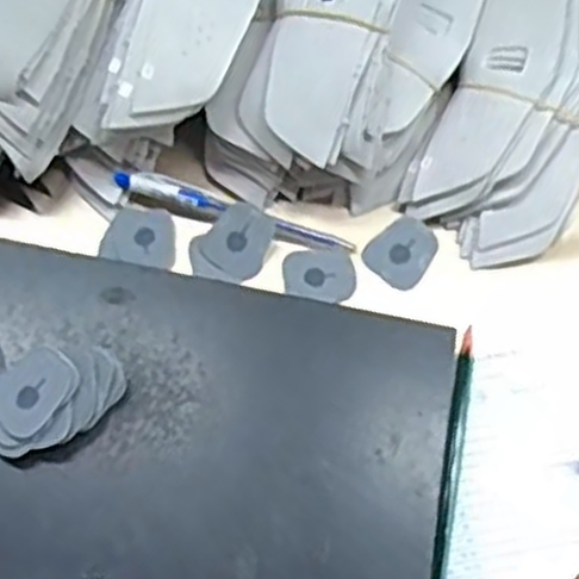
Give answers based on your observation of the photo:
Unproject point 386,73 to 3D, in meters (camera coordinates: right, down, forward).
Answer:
(0.053, -0.119, 0.517)

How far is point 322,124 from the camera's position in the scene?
1.630 ft

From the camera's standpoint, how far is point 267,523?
1.443ft

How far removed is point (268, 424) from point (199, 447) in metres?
0.035

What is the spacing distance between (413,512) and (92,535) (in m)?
0.146

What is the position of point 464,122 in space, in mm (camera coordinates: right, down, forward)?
(98, -95, 539)

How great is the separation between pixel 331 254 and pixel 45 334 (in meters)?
0.158

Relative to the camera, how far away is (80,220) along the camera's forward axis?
0.543 metres

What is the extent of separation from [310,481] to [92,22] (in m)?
0.278

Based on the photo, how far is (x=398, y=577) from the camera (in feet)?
1.422

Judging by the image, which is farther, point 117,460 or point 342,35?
point 342,35

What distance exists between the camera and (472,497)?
473 mm

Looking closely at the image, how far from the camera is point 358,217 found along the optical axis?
21.10 inches

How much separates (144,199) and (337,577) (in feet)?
0.734

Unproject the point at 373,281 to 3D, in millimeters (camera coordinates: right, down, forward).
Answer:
(45, -5, 520)

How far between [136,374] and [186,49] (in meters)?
0.172

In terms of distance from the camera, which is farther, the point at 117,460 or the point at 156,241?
the point at 156,241

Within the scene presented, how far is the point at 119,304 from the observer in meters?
0.482

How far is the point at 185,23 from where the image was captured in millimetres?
503

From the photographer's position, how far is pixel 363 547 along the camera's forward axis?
1.437 ft
